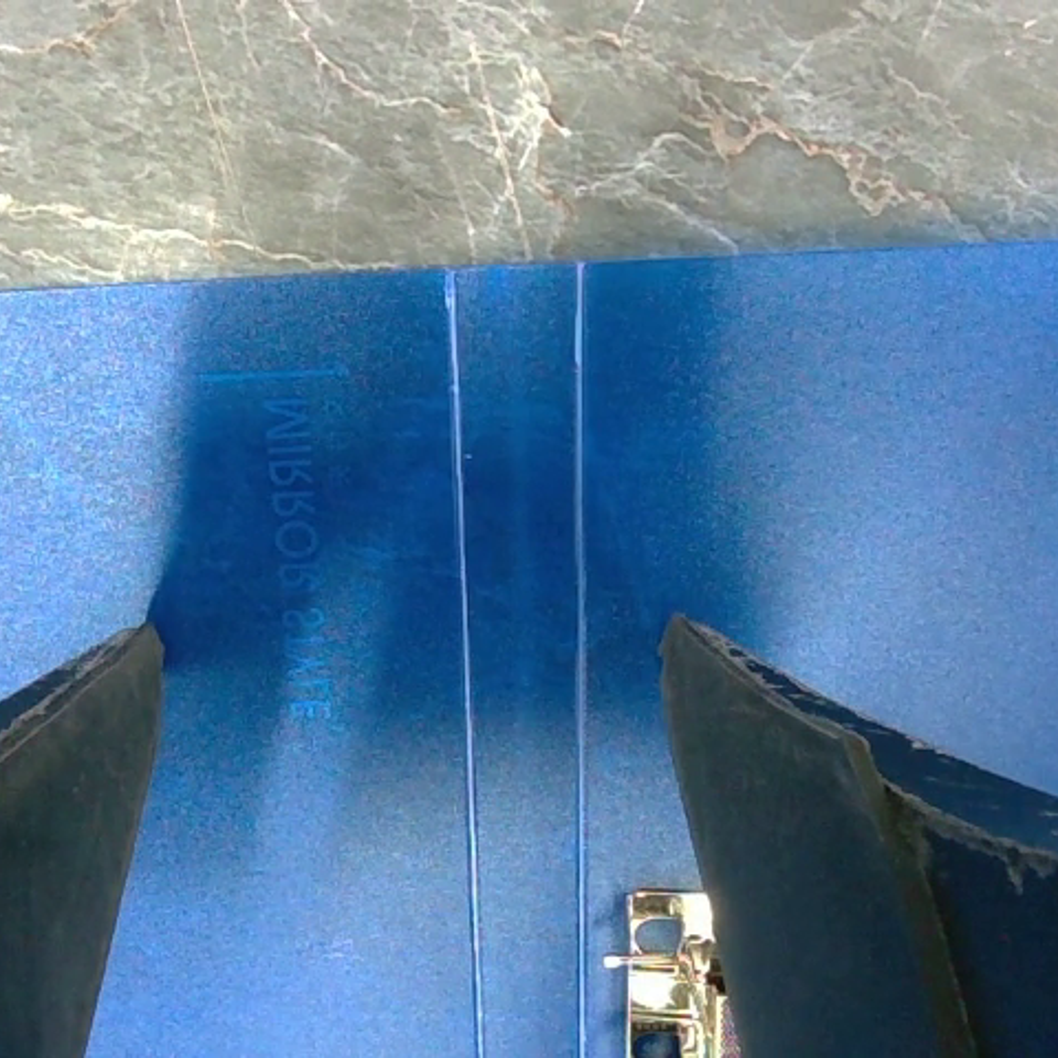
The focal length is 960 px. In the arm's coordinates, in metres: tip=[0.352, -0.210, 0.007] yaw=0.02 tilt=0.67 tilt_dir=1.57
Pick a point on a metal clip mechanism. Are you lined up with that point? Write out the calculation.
Metal clip mechanism: at (677, 986)
Where the gripper would land if lowered vertically: (410, 650)
Offset right in the picture: about 0.046 m
Offset up in the picture: about -0.061 m
Picture right, in the arm's axes = (cos(yaw), sin(yaw)) = (cos(0.02), sin(0.02)) = (1.000, 0.020)
Picture up, in the arm's axes = (-sin(yaw), cos(yaw)) = (-0.020, 1.000)
Move = offset right * picture right + offset up * picture up = 0.046 * (1.000, 0.020) + (-0.061) * (-0.020, 1.000) = (0.047, -0.060) m
Goal = tip + move = (0.352, -0.210) + (0.047, -0.060) = (0.399, -0.270) m
Distance to move = sqrt(0.047^2 + (-0.060)^2) = 0.076 m
Lined up (within 0.02 m)? 0.076 >= 0.02, so no
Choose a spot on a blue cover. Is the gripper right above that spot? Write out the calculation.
Blue cover: at (962, 463)
Where the gripper would land if lowered vertically: (410, 650)
Offset right in the picture: about 0.083 m
Offset up in the picture: about 0.030 m
Picture right, in the arm's axes = (cos(yaw), sin(yaw)) = (cos(0.02), sin(0.02)) = (1.000, 0.020)
Picture up, in the arm's axes = (-sin(yaw), cos(yaw)) = (-0.020, 1.000)
Move = offset right * picture right + offset up * picture up = 0.083 * (1.000, 0.020) + 0.030 * (-0.020, 1.000) = (0.082, 0.032) m
Goal = tip + move = (0.352, -0.210) + (0.082, 0.032) = (0.434, -0.178) m
Distance to move = sqrt(0.082^2 + 0.032^2) = 0.088 m
Lined up (within 0.02 m)? 0.088 >= 0.02, so no
